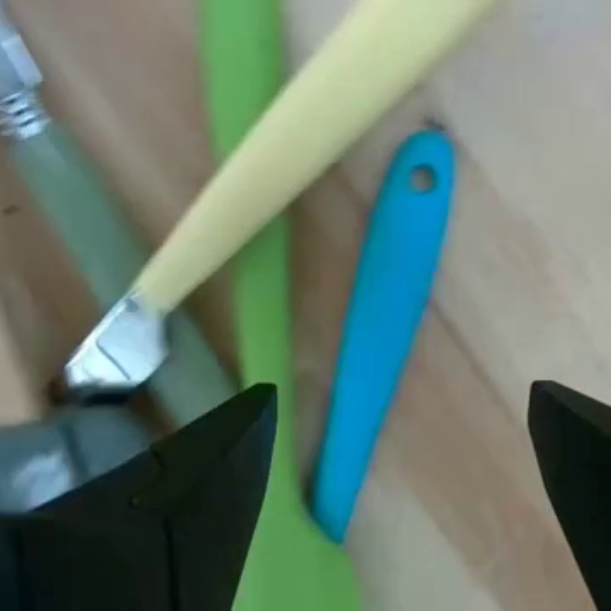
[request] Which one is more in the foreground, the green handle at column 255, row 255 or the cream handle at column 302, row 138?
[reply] cream handle
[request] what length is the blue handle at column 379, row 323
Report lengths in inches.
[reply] 4.3
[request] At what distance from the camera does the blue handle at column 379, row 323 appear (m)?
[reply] 0.133
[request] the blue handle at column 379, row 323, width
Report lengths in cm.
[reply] 1.8
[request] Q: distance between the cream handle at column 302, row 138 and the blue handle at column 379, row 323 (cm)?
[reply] 5.0
